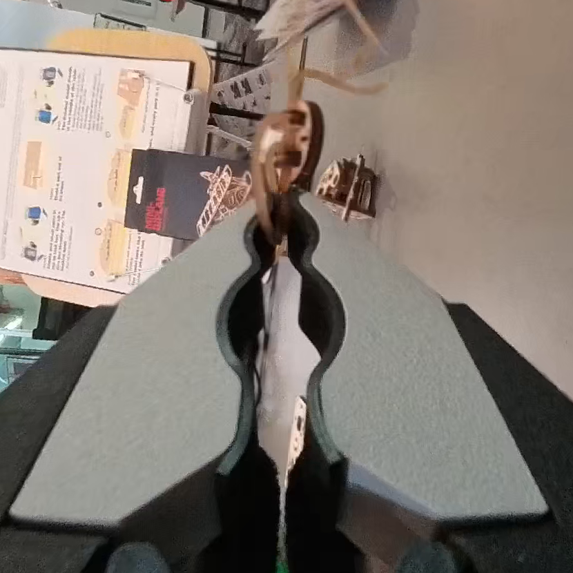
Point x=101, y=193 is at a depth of 68.0 centimeters.
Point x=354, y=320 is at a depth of 9.4 centimeters.
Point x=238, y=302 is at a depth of 9.9 centimeters.
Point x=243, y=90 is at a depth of 254.1 centimeters.
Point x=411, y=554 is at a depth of 6.2 centimeters.
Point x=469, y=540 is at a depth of 6.4 centimeters.
